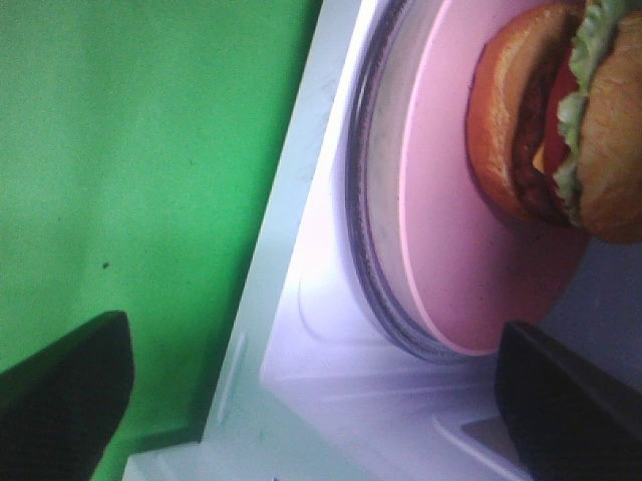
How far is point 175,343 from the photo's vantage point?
22.2 centimetres

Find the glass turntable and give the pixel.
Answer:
[363,220]

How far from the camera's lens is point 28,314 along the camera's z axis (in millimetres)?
181

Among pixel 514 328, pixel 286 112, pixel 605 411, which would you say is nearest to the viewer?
pixel 605 411

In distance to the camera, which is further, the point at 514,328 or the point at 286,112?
the point at 286,112

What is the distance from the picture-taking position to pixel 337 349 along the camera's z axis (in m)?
0.227

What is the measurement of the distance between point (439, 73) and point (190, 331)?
0.161m

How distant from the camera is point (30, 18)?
17.0 cm

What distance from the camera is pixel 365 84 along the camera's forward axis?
0.195 meters

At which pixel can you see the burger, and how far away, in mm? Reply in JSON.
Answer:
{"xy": [562, 120], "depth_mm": 201}

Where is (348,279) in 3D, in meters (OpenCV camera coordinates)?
(0.012, 0.025, 0.223)

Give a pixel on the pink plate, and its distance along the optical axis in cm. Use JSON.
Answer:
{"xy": [452, 220], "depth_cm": 25.1}

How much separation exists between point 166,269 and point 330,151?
0.086 meters

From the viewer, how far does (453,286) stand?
0.833 feet

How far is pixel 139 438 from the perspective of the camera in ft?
0.711

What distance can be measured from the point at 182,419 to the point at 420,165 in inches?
6.25

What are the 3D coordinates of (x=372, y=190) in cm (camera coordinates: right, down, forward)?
(2.0, -1.2, 19.5)

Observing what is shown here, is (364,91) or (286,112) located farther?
(286,112)

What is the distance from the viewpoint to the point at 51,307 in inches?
7.33

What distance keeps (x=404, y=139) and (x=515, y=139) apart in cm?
7.9
